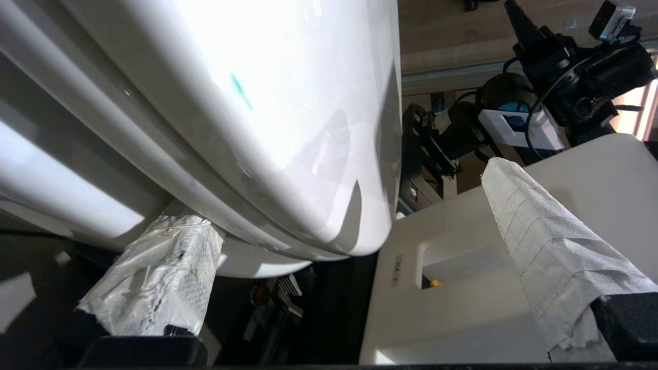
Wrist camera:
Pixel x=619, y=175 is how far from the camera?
0.241m.
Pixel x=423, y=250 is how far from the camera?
0.346m.
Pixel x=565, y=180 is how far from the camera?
0.272m.
